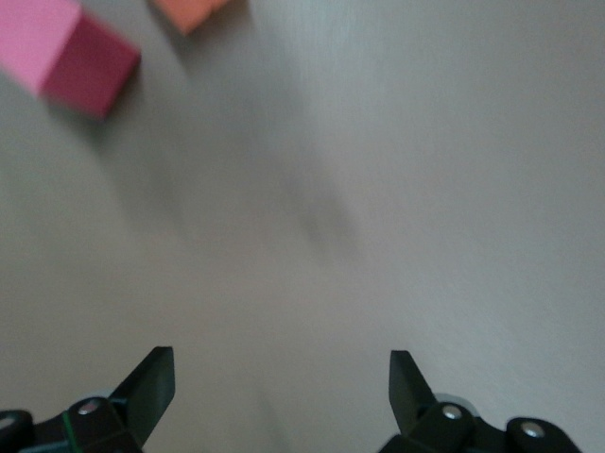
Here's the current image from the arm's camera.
Q1. To get my fingers lined up with the orange block, which way and how far do I move sideways?
A: left: 0.07 m
B: right: 0.07 m
A1. A

Q2. what correction lines the end effector up with the pink cube at pixel [66, 57]? horizontal and vertical
A: left: 0.14 m and down: 0.17 m
B: right: 0.14 m and up: 0.17 m
C: right: 0.14 m and down: 0.17 m
D: left: 0.14 m and up: 0.17 m
A2. D

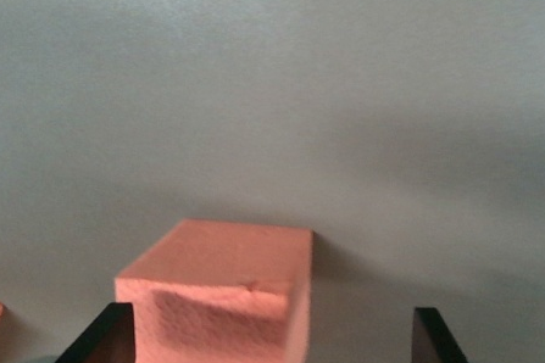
Q3. To get my fingers lined up with the pink block at pixel [220, 292], which way and how far do I move sideways? I need it in meters. No need to be exact.
A3. Left: 0.02 m

